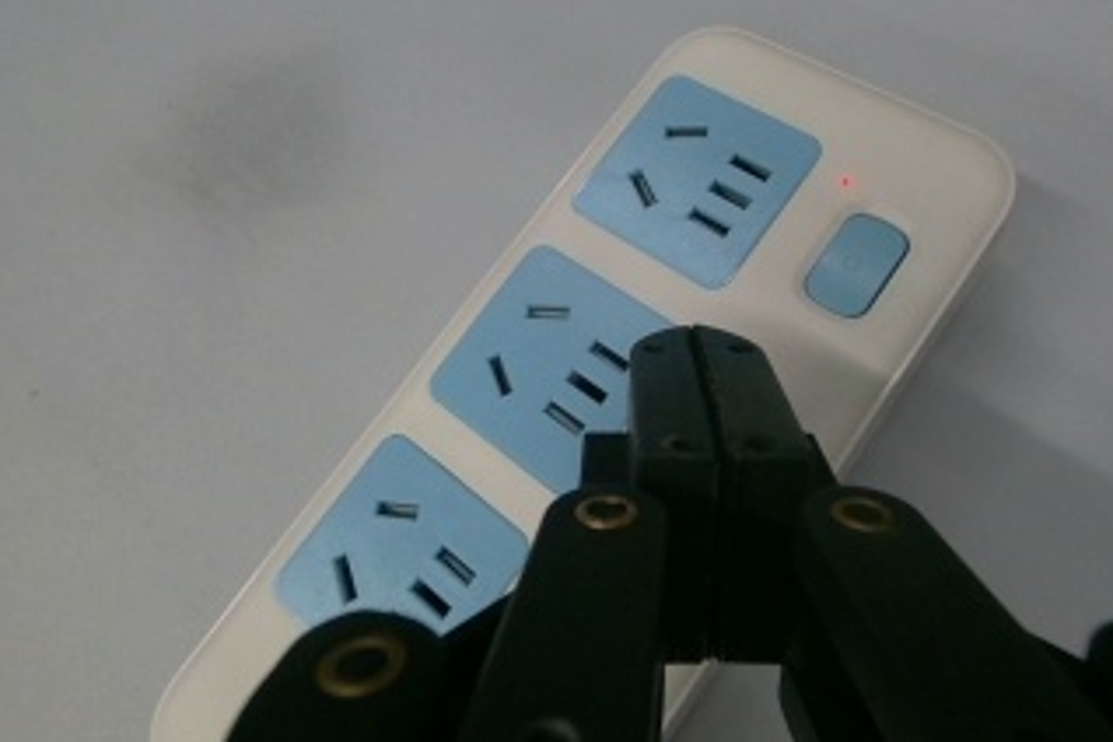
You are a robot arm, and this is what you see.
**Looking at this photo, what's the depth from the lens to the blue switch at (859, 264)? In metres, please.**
around 0.125 m

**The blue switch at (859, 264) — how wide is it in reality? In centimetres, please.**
around 1.1 cm

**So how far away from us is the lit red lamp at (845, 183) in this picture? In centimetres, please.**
around 13.0 cm

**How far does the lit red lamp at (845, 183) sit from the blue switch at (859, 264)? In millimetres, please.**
around 15 mm

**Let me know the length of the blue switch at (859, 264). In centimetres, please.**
around 1.8 cm

